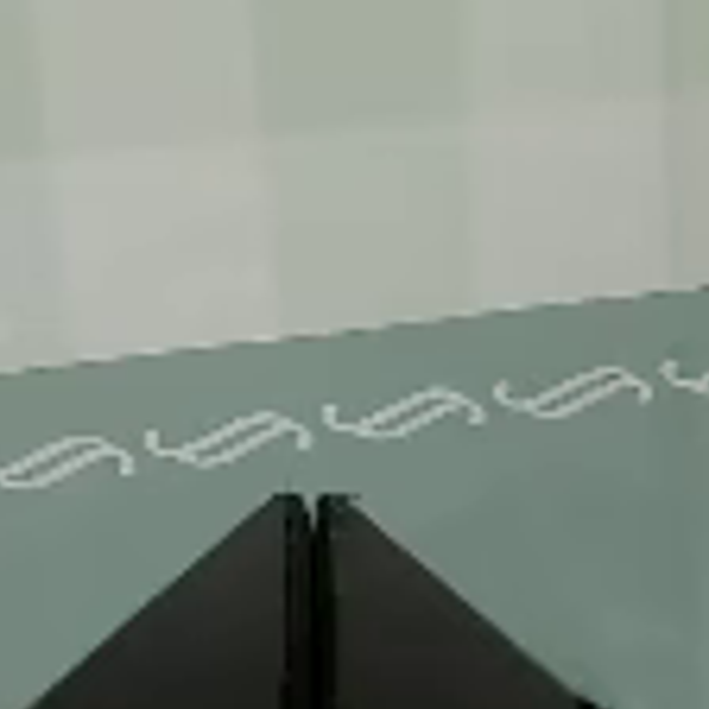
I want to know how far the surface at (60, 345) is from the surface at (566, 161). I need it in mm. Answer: about 102 millimeters
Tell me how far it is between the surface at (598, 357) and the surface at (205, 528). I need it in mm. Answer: about 85 millimeters
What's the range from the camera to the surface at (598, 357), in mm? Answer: about 304 millimeters
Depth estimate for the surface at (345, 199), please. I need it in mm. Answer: about 286 millimeters
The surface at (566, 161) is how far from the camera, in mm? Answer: about 292 millimeters
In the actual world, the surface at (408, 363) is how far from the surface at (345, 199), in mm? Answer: about 35 millimeters
